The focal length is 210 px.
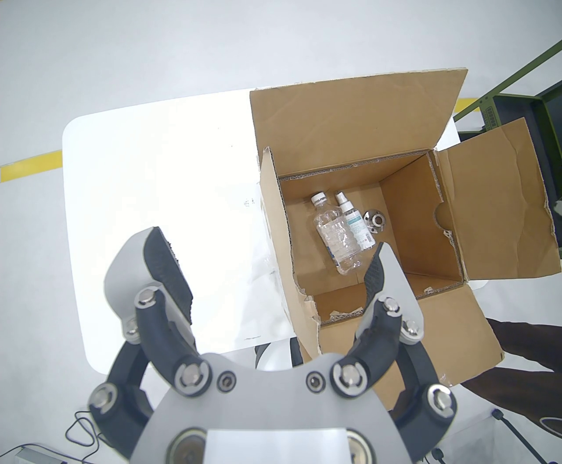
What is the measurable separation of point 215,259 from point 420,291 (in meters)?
0.398

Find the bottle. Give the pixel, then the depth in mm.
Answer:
[337, 240], 446 mm

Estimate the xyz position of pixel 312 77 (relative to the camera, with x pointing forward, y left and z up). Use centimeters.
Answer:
(118.6, -22.6, 90.9)

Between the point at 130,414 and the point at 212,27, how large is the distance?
5.681 ft

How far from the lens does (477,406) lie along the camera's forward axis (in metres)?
1.072

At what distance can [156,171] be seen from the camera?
472 millimetres

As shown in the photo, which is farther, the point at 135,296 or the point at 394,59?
the point at 394,59

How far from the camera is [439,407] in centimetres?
6.1

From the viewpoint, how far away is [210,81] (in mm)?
1136

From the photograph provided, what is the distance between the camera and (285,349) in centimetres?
74.5

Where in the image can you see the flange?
(375, 219)

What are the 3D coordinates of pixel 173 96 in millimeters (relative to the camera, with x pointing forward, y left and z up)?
(1112, 547, 753)

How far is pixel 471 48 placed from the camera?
1297mm

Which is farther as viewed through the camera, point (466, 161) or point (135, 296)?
point (466, 161)

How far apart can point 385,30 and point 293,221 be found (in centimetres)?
166.1

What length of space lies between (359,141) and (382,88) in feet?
0.231

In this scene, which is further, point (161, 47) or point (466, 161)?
point (161, 47)

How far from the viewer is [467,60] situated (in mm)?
1284

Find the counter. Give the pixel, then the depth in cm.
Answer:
(154,175), 47.1 cm

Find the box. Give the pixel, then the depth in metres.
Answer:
[351,131], 0.295 metres

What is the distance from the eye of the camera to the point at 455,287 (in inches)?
13.07
